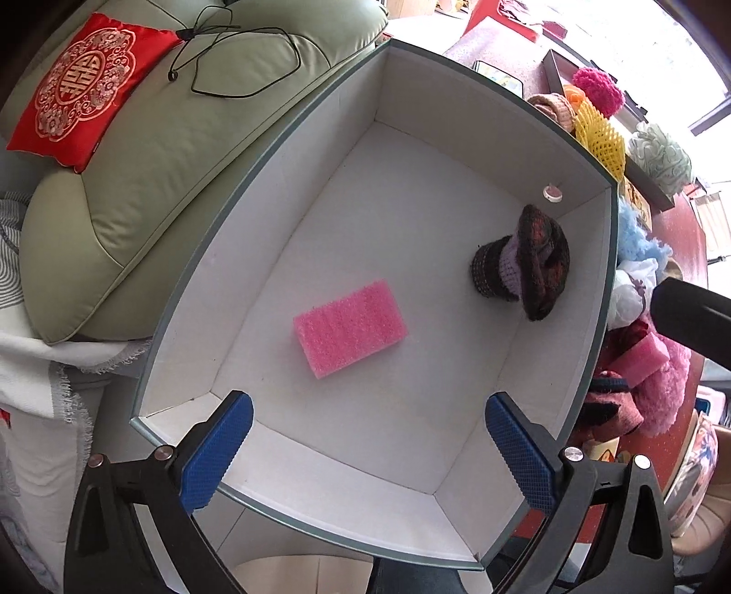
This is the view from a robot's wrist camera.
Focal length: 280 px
**Question:** What's the range from the camera to the spot at (311, 212)?
**Answer:** Depth: 208 mm.

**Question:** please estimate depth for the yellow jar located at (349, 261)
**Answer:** I can't tell, because I don't see any yellow jar.

**Question:** From where the camera is, is the spot at (388, 278) the more distant one compared to the pink rectangular foam sponge located at (350, 328)? True or false?
**Answer:** True

